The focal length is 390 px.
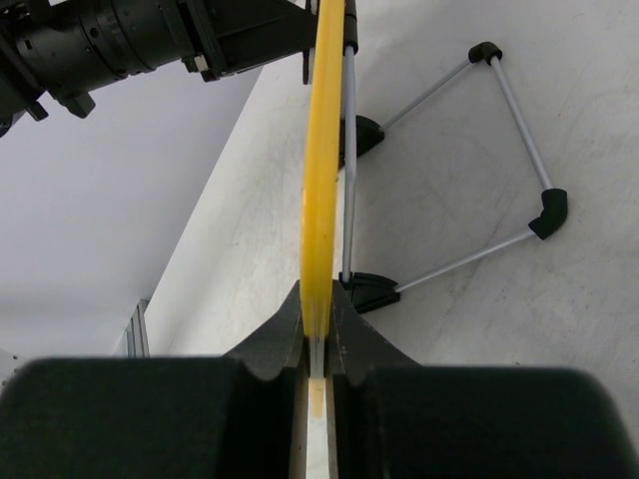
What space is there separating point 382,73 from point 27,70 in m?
0.29

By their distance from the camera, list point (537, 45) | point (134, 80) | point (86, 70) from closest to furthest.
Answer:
point (537, 45), point (86, 70), point (134, 80)

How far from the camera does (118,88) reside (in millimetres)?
656

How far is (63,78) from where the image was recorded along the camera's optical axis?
272 mm

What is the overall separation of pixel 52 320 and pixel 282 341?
0.83 m

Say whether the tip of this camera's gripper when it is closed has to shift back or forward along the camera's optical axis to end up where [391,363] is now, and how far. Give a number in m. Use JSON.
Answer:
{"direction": "back", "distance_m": 0.072}

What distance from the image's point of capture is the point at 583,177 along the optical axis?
191 mm

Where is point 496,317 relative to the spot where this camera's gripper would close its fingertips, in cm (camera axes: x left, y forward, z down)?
(-9.3, 5.1, 2.0)

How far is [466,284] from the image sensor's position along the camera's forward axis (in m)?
0.22

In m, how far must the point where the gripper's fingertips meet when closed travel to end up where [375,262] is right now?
0.14

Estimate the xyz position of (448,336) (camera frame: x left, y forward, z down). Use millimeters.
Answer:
(-72, 219, 52)

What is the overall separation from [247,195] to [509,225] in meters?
0.39

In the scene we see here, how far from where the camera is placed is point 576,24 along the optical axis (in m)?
0.23

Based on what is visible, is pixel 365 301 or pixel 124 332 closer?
pixel 365 301

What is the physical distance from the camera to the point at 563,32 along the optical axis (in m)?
0.23

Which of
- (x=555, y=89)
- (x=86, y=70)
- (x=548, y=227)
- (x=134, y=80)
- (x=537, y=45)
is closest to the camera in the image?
(x=548, y=227)

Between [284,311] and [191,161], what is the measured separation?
70.5cm

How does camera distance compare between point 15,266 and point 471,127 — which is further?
point 15,266

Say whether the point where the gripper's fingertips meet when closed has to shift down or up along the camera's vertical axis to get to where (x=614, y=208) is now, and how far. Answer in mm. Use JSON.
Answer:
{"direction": "up", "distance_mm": 34}

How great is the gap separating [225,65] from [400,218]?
0.16 m

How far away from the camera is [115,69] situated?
276mm

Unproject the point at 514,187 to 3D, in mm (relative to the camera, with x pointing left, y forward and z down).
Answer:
(-110, 219, -33)

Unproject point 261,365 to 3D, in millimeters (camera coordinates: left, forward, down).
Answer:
(11, 71, 22)

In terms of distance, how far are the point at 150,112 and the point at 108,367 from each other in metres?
0.76

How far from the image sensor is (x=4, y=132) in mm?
285

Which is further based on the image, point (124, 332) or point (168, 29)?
point (124, 332)

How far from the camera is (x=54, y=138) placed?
63.9 cm
